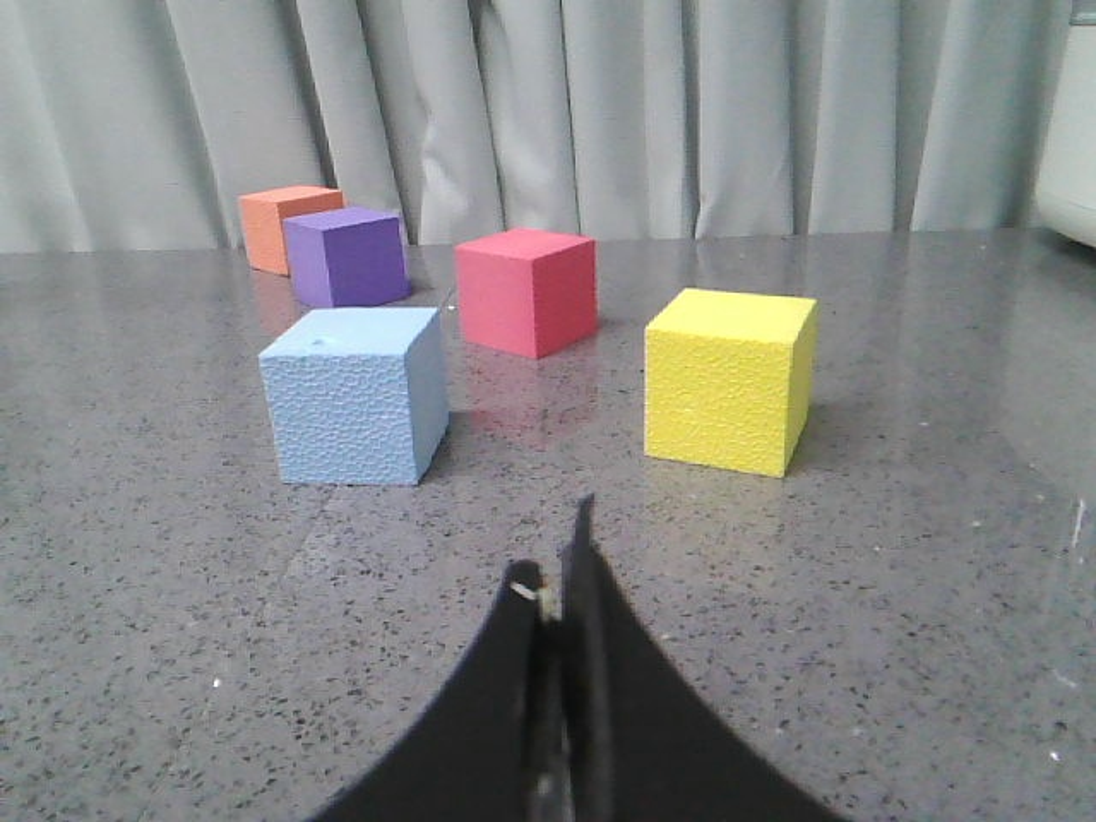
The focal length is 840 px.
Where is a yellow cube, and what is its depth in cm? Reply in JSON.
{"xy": [728, 355], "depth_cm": 33.6}
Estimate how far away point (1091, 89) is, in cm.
57.7
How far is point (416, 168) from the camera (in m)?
0.77
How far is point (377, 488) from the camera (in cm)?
35.5
